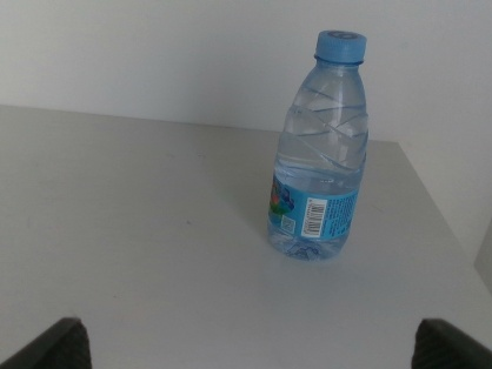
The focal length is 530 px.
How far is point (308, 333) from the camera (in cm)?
35.0
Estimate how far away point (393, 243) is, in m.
0.454
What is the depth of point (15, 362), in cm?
9.2
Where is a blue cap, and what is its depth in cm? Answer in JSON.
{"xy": [339, 48], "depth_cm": 34.5}
